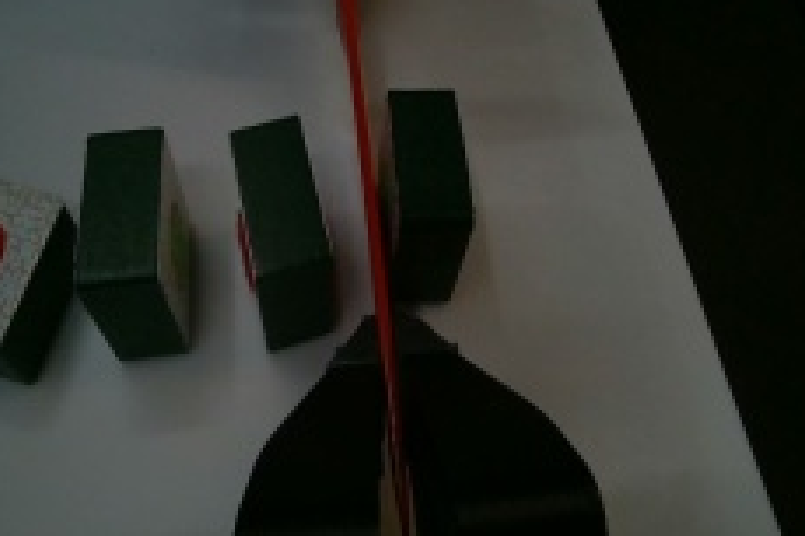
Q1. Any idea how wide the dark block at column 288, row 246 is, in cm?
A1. That'd be about 1.9 cm.

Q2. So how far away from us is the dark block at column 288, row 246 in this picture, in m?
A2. 0.129 m, roughly.

